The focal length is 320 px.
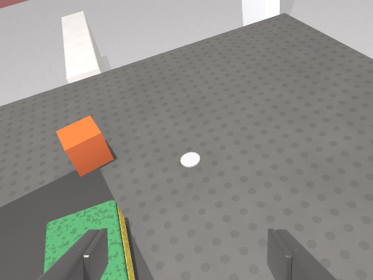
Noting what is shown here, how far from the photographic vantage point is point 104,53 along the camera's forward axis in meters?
2.32

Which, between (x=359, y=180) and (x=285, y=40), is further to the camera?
(x=285, y=40)

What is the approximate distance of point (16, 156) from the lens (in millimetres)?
376

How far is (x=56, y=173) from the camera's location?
341 millimetres

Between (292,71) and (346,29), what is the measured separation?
6.062 ft

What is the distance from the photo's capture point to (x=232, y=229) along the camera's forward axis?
25.2cm

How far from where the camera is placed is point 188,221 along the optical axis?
26.5 centimetres

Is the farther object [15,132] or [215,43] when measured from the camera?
[215,43]

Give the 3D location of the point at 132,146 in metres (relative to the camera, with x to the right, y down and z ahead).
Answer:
(-0.060, 0.007, 0.351)

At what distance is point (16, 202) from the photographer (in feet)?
1.04

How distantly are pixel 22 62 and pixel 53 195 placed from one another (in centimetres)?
253.6

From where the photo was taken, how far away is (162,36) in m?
2.37

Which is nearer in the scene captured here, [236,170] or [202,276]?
[202,276]

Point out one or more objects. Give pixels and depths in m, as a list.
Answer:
- sponge [83,221]: 0.249 m
- coin [190,159]: 0.315 m
- block [84,145]: 0.310 m

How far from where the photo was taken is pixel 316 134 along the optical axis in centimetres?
31.3

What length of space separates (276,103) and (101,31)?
261.2cm

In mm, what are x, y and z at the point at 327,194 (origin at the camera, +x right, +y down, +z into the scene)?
(116, 45, 260)

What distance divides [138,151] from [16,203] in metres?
0.13
